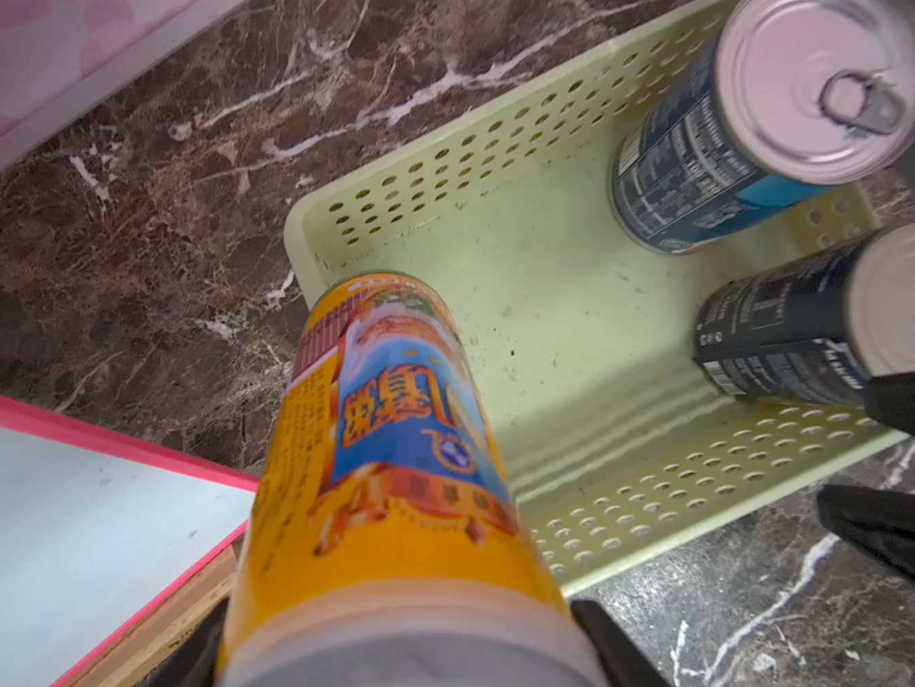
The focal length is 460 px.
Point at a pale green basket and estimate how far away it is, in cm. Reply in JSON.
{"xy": [637, 456], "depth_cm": 29.0}
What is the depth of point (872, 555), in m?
0.13
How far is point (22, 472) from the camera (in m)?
0.14
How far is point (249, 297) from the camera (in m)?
0.31
